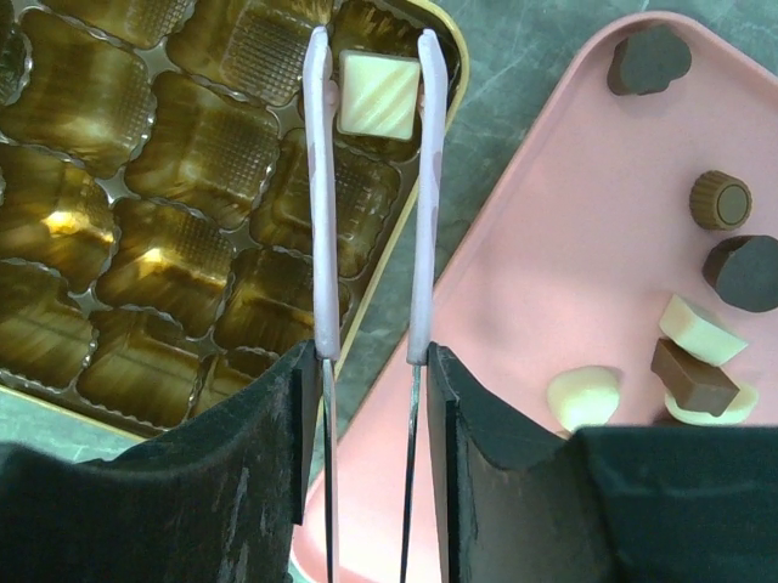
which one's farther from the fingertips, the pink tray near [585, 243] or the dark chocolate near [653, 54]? dark chocolate
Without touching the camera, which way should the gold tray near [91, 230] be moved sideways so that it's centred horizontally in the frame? right
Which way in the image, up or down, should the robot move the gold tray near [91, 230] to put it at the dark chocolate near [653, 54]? up
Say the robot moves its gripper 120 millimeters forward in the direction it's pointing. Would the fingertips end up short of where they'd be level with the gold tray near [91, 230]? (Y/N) N
